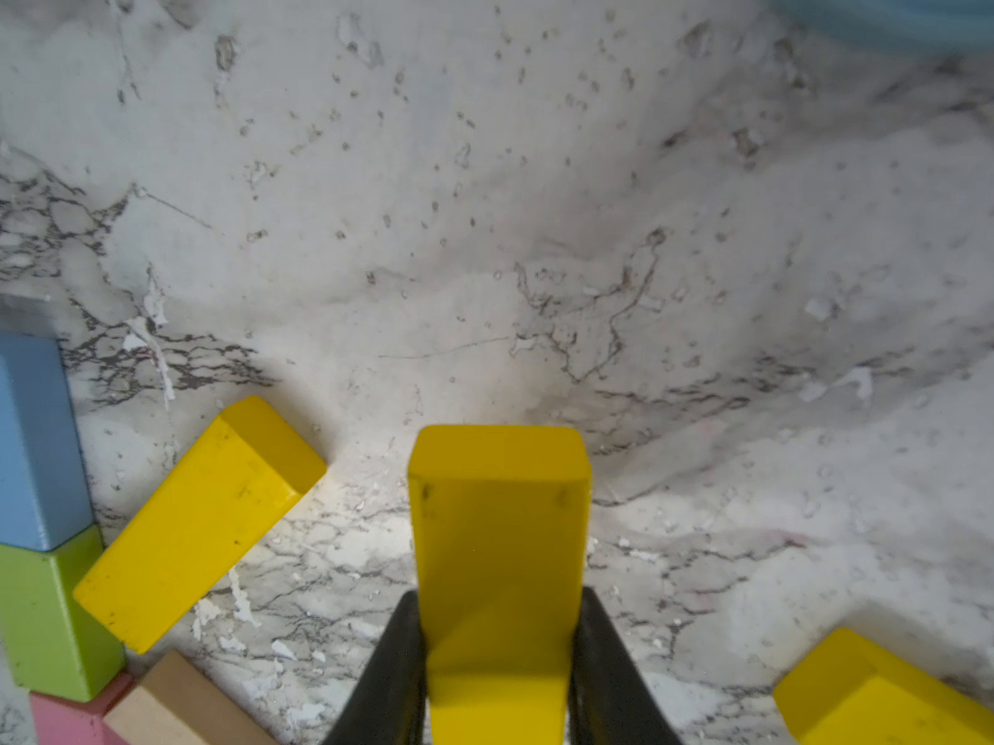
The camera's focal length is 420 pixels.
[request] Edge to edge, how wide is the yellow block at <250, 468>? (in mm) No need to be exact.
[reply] 29 mm.
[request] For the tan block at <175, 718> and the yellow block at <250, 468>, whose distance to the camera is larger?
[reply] The tan block.
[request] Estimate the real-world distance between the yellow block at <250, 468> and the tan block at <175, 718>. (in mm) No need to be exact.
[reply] 106 mm.
